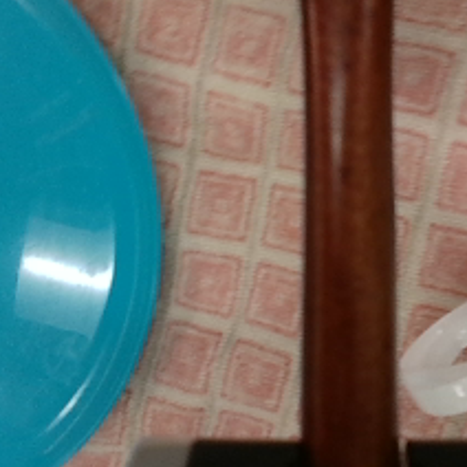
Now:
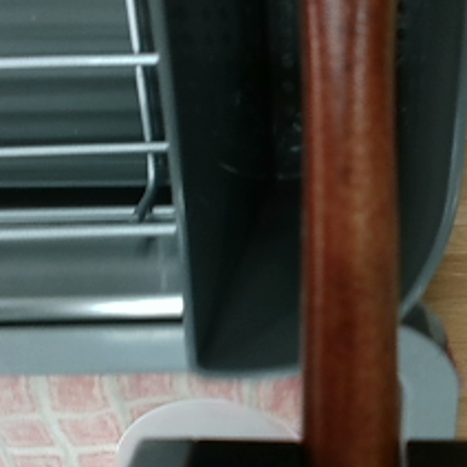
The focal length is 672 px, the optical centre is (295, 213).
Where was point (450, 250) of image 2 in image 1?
out of view
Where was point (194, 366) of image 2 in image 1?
out of view
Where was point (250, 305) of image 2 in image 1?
out of view
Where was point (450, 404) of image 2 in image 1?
out of view
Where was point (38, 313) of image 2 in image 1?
out of view
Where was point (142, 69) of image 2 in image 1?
out of view
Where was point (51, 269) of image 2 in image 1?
out of view
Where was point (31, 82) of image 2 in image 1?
out of view
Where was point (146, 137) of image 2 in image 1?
out of view
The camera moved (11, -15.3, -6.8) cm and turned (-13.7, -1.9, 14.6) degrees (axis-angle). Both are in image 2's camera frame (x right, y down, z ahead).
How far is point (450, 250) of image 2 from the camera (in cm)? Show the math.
Match in image 1: out of view, so can't triangulate
Depth ≈ 30.6 cm
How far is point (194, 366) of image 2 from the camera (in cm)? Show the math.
Match in image 1: out of view, so can't triangulate
Depth ≈ 14.6 cm
